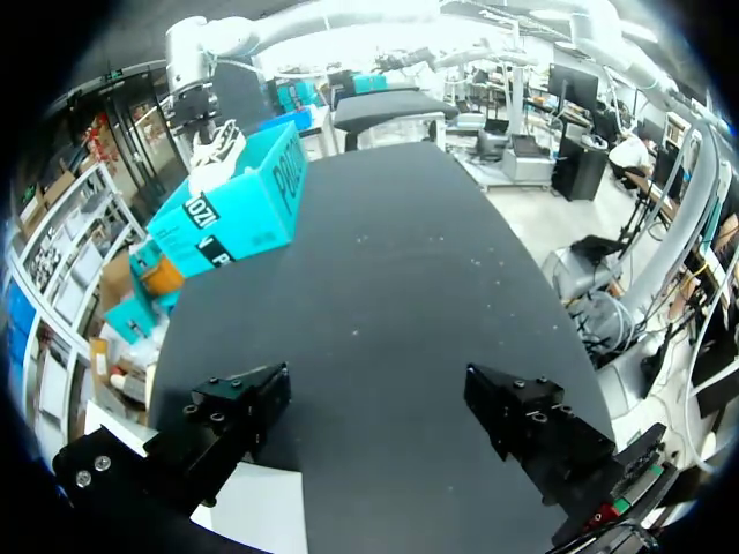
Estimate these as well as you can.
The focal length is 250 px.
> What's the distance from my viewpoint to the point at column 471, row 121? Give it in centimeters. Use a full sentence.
In this image, the depth of the point at column 471, row 121 is roughly 250.6 centimeters.
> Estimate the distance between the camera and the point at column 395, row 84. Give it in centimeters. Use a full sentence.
The point at column 395, row 84 sits 224.7 centimeters from the camera.
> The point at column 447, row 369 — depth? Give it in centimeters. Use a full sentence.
The range from the camera to the point at column 447, row 369 is 25.1 centimeters.
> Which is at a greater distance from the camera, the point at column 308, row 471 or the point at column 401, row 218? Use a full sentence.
From the camera's viewpoint, the farther of the point at column 308, row 471 and the point at column 401, row 218 is the point at column 401, row 218.
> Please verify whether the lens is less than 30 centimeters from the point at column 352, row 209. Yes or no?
No
